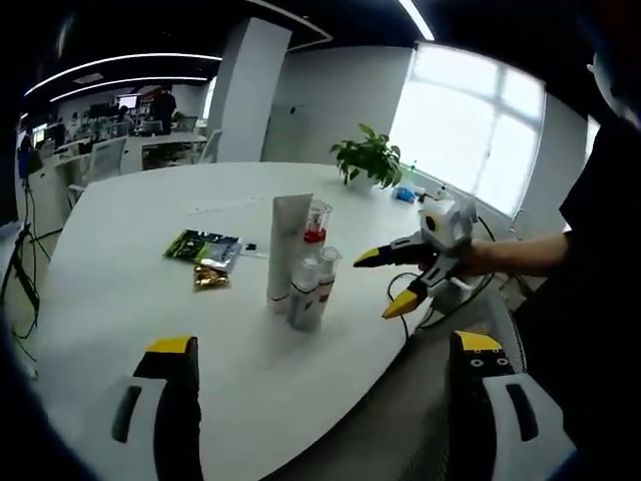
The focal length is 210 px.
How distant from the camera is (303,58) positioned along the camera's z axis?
2.76m

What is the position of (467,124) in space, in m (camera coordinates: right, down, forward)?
(1.608, -1.297, 1.722)

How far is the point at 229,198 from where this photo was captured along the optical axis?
25.46 inches

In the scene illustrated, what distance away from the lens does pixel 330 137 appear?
9.416 ft

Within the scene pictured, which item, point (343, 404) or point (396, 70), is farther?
point (396, 70)

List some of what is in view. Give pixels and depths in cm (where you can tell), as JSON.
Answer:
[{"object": "tall tube", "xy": [287, 246], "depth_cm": 26.0}, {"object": "sachets", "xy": [205, 249], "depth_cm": 39.3}, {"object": "desk", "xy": [120, 291]}]

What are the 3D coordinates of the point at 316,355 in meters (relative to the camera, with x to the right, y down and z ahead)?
(-0.011, 0.164, 0.269)

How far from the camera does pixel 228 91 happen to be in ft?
6.79

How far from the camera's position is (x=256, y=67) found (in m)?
2.10

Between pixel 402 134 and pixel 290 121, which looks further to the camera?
pixel 290 121

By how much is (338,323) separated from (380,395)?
5.51 inches

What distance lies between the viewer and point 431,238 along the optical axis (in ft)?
0.96

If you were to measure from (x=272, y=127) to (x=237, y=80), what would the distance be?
1503mm

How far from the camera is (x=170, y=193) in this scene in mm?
580

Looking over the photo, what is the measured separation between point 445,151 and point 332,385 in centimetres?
254.7

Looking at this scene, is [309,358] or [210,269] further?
[210,269]

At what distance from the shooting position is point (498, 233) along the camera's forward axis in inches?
68.32

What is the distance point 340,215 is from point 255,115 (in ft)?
8.95
